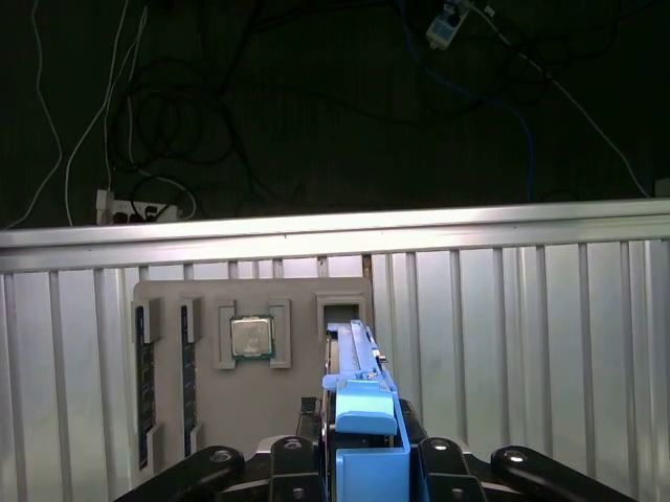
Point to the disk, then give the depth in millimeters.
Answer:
(356, 366), 167 millimeters

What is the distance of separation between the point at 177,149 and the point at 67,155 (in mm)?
320

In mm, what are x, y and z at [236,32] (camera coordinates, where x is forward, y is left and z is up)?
(1196, 288, 652)

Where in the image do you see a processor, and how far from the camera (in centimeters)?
[252, 337], 35.0 centimeters

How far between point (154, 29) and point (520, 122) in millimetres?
1113

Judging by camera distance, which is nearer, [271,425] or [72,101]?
[271,425]

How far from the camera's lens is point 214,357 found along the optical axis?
355 millimetres

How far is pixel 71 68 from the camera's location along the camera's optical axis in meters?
1.192

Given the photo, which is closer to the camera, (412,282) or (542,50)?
(412,282)

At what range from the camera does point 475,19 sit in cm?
121.2

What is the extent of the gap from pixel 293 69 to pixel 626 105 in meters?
1.009

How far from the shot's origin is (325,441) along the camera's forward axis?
0.398 ft

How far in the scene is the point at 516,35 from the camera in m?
1.219

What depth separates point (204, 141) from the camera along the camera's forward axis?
3.940ft

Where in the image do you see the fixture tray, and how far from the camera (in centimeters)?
(294, 303), 36.1 centimeters

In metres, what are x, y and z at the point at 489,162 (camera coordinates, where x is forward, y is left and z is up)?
(1.232, -0.461, 0.281)

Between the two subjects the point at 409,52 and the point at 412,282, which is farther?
the point at 409,52

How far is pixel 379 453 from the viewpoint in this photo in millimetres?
110

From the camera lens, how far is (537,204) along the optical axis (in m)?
0.377

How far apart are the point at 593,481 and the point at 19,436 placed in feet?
1.475
